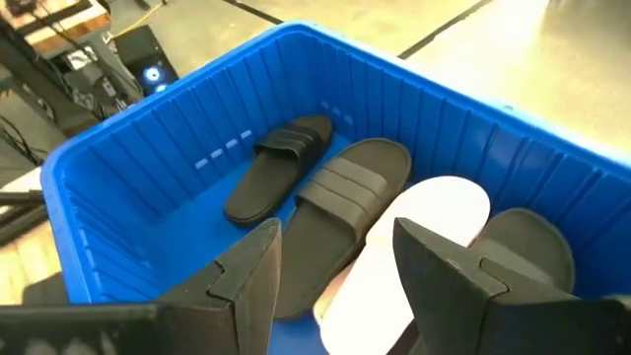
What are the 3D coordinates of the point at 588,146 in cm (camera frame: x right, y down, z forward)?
(24.4, -2.6, 28.3)

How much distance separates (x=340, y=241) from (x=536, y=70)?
212.1 cm

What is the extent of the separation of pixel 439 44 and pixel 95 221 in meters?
2.342

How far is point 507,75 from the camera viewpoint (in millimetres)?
1917

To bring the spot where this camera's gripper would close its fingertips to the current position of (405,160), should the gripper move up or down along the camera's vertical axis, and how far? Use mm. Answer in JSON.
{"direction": "up", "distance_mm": 39}

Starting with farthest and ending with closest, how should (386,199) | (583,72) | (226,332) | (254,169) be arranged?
(583,72), (254,169), (386,199), (226,332)

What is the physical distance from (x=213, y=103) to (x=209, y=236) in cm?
21.4

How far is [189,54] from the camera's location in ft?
8.616

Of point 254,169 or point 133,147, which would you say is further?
point 254,169

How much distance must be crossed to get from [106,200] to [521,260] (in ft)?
1.713

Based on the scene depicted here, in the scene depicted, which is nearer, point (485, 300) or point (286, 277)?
point (485, 300)

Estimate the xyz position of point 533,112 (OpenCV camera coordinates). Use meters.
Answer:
(1.178, -0.338, 1.705)

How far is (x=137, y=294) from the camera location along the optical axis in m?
0.359

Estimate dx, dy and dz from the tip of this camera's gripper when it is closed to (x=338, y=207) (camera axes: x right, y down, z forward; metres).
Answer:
(0.019, 0.019, 0.278)

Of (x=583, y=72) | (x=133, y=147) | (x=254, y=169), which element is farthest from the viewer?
(x=583, y=72)

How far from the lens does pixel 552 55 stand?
6.451ft

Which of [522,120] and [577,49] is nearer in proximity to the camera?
[522,120]

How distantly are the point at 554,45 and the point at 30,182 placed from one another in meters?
2.651

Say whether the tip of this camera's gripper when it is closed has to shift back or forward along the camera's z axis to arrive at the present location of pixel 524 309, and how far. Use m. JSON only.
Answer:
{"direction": "back", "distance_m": 0.056}

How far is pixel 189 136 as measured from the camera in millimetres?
513

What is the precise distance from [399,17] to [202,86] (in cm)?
244.6

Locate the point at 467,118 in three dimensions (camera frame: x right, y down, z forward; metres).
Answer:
(0.173, -0.064, 0.360)

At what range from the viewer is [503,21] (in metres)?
2.267

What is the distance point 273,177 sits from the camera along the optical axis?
551mm

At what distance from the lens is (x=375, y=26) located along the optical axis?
2.476 metres

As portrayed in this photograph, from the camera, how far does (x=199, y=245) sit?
1.678ft

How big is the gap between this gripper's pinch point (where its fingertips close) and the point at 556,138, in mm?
290
